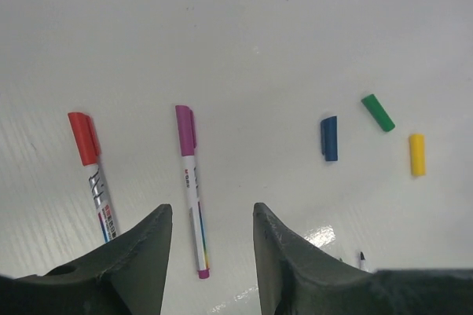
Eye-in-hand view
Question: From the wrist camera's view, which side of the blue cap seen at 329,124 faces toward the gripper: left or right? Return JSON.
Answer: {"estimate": "left"}

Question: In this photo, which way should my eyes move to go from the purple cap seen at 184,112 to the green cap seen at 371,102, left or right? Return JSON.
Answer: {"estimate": "right"}

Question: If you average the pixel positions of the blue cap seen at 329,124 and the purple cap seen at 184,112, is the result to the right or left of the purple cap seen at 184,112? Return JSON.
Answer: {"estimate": "right"}

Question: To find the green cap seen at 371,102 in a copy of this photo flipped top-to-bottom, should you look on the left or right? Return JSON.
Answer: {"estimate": "right"}

